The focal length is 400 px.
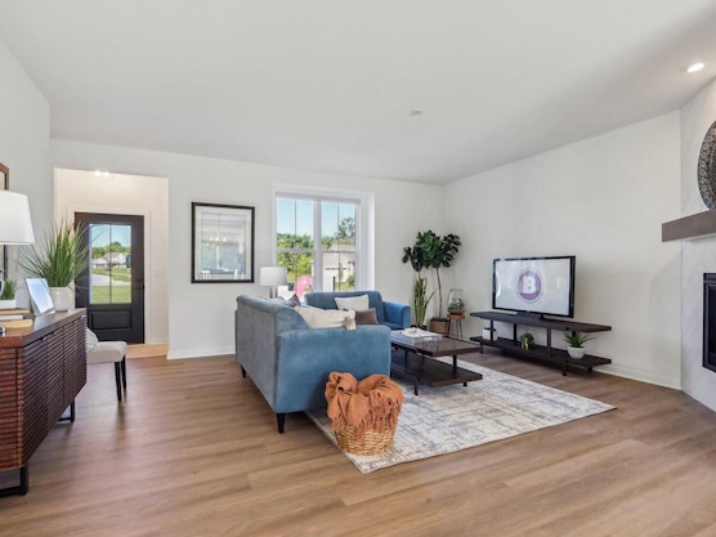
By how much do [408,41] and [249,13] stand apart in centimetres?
98

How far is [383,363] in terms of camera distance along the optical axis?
117 inches

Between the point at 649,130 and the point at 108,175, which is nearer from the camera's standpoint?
the point at 649,130

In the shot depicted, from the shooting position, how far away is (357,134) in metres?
4.34

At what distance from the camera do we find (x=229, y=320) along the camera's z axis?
540 centimetres

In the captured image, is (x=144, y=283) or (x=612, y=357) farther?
(x=144, y=283)

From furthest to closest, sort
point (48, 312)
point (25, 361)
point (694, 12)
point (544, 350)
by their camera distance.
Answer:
point (544, 350) → point (48, 312) → point (694, 12) → point (25, 361)

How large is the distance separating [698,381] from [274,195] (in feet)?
17.0

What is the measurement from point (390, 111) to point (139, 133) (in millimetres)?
2698

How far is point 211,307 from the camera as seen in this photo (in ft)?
17.4

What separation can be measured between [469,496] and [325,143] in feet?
12.6

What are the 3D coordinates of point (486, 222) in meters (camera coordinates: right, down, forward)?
(1.92, -0.69, 5.97)

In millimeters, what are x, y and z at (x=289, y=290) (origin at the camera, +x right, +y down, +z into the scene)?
(-1001, 321, 5906)

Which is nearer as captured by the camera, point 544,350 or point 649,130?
point 649,130

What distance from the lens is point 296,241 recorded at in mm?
6114

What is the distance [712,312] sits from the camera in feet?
9.57

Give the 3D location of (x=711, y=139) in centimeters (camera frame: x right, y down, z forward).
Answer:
(279, -102, 311)

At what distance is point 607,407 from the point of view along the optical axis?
314cm

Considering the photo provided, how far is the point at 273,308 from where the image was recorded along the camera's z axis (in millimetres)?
2903

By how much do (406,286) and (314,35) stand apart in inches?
182

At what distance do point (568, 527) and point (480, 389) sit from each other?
1945 millimetres

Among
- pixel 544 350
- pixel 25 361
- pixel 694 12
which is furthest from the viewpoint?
pixel 544 350

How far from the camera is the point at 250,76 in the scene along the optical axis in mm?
3065
